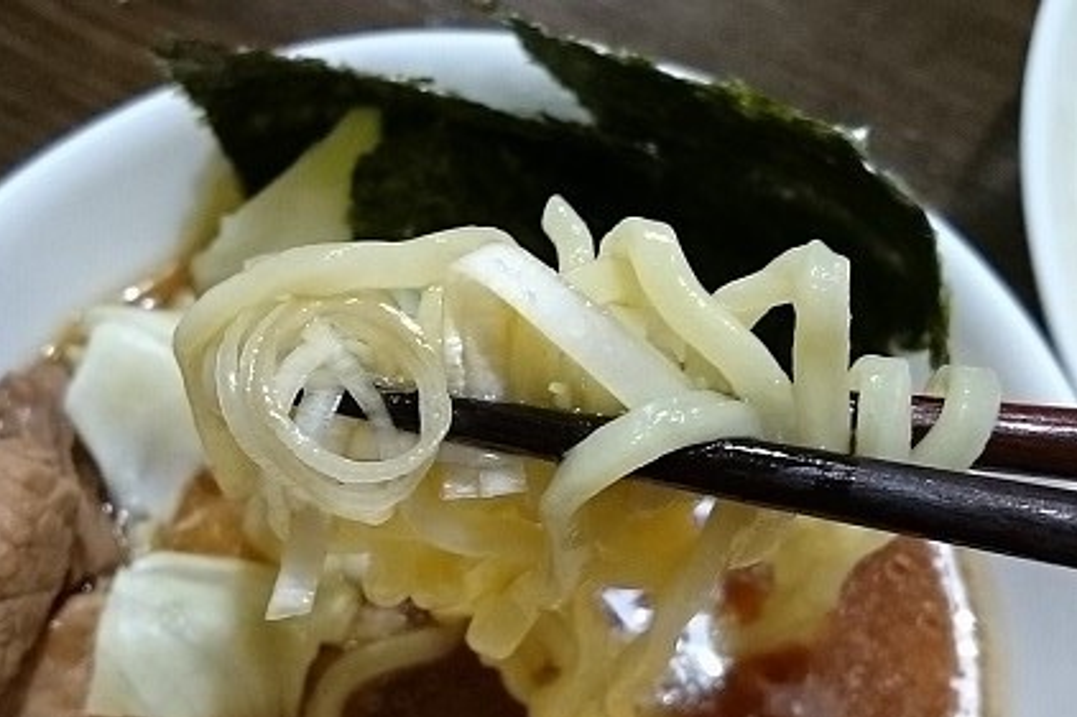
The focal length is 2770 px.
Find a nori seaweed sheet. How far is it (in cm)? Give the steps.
Position in the image: (598, 164)
Edges: (169, 72), (935, 241)
Span in the image = sqrt((935 - 169)**2 + (241 - 72)**2) = 784 px
Physical span ~ 9.4 cm
Depth = focal length * physical span / span in the image = 2770 * 9.4 / 784 = 33.2 cm
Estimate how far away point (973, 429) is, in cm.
26.9
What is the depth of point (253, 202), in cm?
33.8
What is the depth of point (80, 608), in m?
0.327
